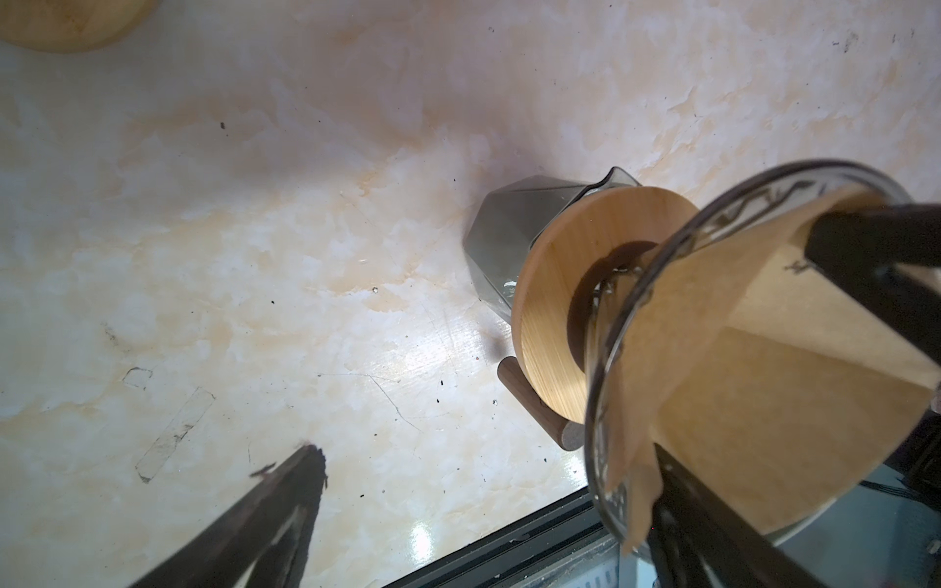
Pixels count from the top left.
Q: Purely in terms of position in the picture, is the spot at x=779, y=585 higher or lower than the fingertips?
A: lower
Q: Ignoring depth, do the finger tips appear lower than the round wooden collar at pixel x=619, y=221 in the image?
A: yes
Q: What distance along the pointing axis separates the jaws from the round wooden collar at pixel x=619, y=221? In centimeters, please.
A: 6.3 centimeters
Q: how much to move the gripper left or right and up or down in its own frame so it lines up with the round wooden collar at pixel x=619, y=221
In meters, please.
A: right 0.058 meters / up 0.049 meters
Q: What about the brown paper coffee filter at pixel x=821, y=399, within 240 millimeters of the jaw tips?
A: yes
